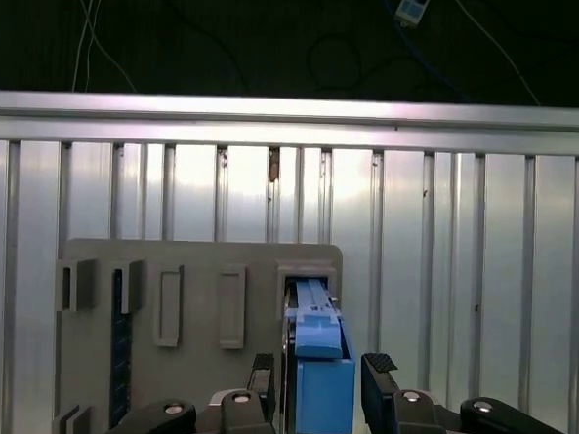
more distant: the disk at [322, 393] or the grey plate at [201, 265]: The grey plate
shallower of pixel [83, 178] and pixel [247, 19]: Pixel [83, 178]
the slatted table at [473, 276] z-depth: 11.7 inches
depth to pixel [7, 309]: 11.6 inches
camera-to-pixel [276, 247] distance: 11.3 inches
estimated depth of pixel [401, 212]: 11.7 inches
